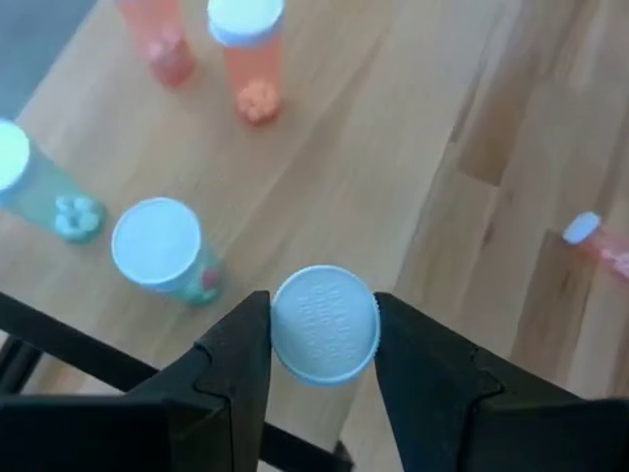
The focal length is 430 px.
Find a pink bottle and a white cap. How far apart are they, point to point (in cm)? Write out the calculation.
Pink bottle: at (589, 235), depth: about 32.4 cm
White cap: at (326, 312), depth: about 9.4 cm
Gap across the image: about 22.3 cm
Depth gap = 32.4 - 9.4 = 23.0 cm
Straight-line distance = sqrt(gap across the image^2 + depth gap^2) = sqrt(22.3^2 + 23.0^2) = 32.0 cm
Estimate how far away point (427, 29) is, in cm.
21.2
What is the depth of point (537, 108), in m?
0.362
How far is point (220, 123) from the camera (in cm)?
20.0
